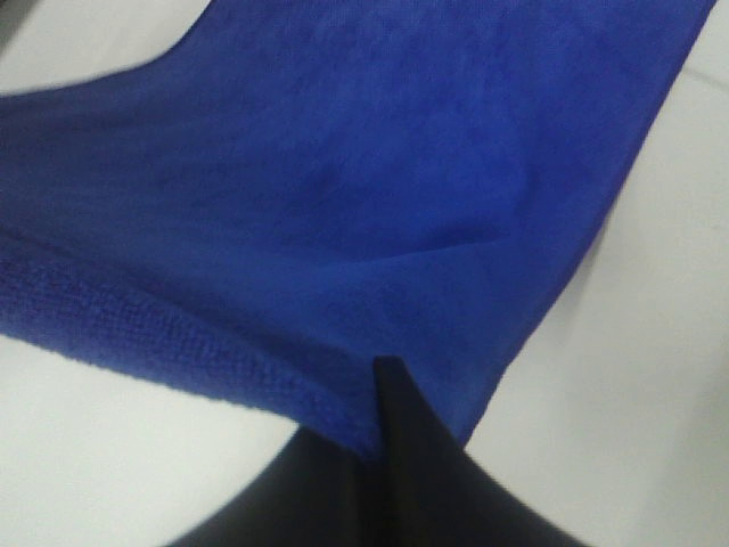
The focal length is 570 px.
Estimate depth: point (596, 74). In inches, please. 14.7 inches
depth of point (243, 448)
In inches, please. 15.4 inches
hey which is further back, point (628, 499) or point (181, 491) point (181, 491)
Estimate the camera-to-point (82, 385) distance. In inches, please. 16.6 inches
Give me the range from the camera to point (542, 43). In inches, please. 15.0 inches
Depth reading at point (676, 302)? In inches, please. 13.9 inches
